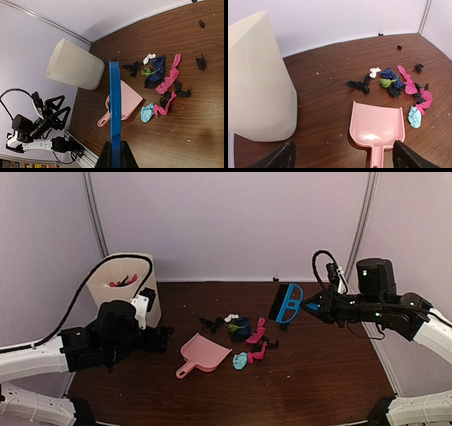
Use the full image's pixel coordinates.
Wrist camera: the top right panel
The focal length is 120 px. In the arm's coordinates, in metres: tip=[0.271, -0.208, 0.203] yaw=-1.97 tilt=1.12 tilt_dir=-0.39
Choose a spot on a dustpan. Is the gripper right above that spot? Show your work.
Dustpan: at (377, 124)
Where the gripper would land: (345, 161)
Offset right in the image ≈ 0.086 m
Offset up in the image ≈ 0.096 m
Image right, in the arm's axes = (cos(yaw), sin(yaw)) = (cos(-1.97), sin(-1.97)) = (-0.389, -0.921)
Image up, in the arm's axes = (-sin(yaw), cos(yaw)) = (0.921, -0.389)
Move = offset right × image right + offset up × image up = 0.086 × (-0.389, -0.921) + 0.096 × (0.921, -0.389) = (0.055, -0.117) m
Goal = tip + move = (0.271, -0.208) + (0.055, -0.117) = (0.326, -0.325) m
Distance to move = √(0.055² + (-0.117)²) = 0.129 m
Lined up (within 0.02 m)? 0.129 ≥ 0.02, so no
